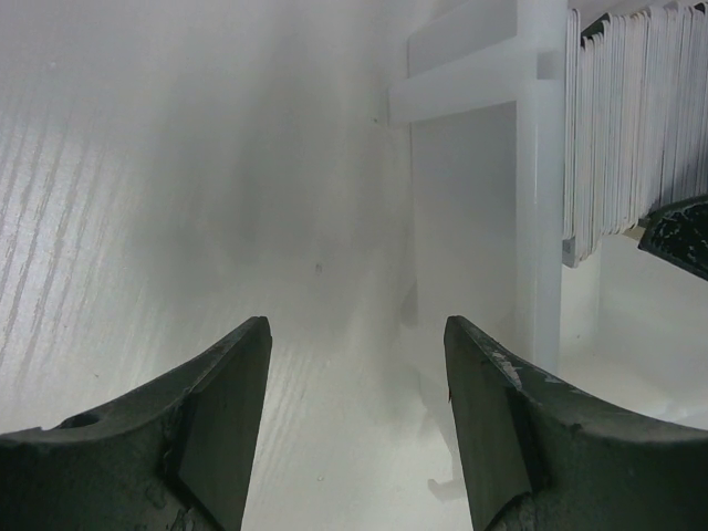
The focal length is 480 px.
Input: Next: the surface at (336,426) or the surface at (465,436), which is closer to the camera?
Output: The surface at (465,436) is closer.
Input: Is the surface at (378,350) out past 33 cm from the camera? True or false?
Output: false
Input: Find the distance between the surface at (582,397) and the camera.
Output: Roughly 8.4 cm from the viewpoint.
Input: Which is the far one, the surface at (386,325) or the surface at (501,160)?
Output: The surface at (386,325), I'd say.
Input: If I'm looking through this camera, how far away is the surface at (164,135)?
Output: 15.1 cm or so.
